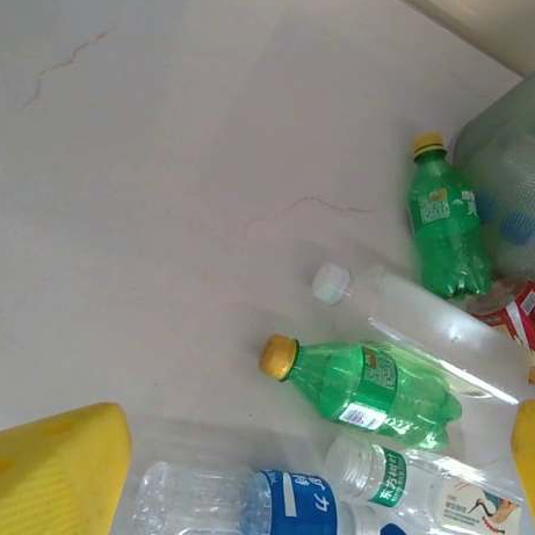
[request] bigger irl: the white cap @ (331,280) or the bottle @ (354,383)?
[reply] the bottle
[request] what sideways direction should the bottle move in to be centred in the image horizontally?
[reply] left
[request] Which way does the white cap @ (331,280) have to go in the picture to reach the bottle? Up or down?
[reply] down
